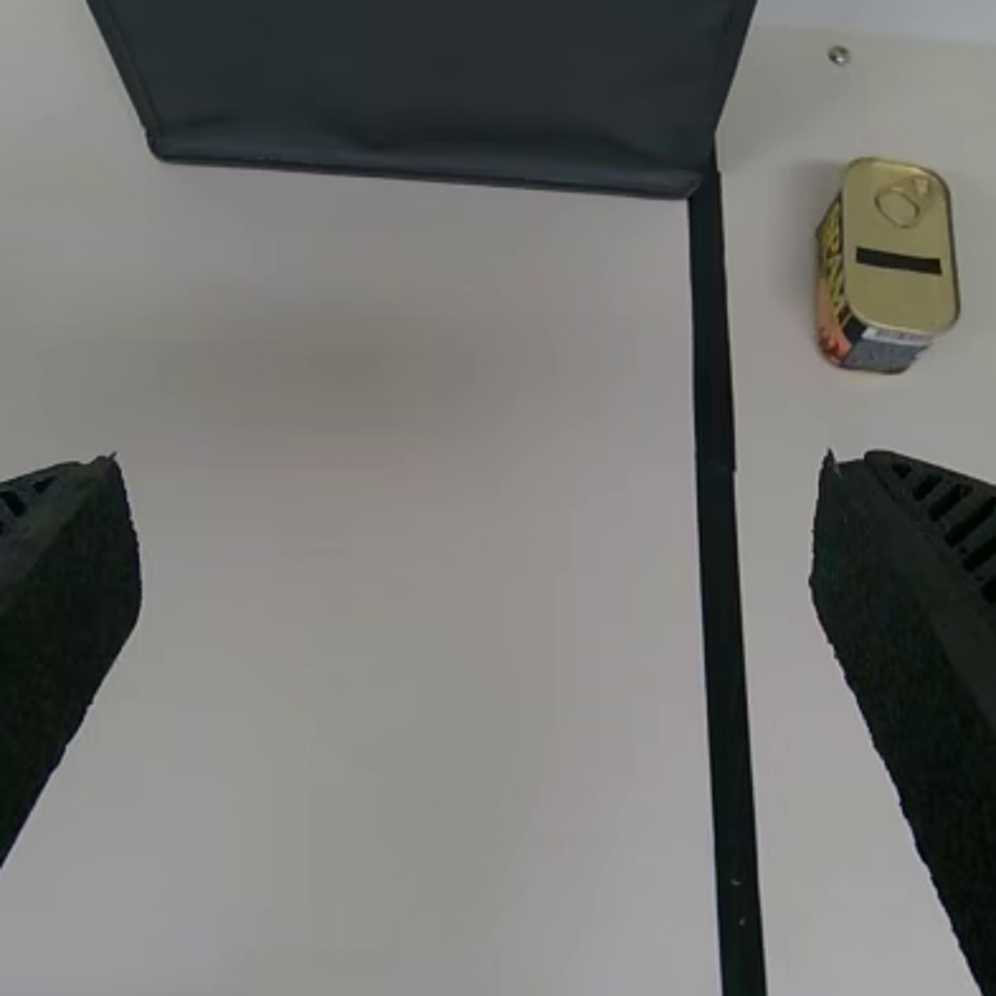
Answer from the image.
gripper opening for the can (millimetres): 65
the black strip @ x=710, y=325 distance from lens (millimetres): 509
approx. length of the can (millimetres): 108
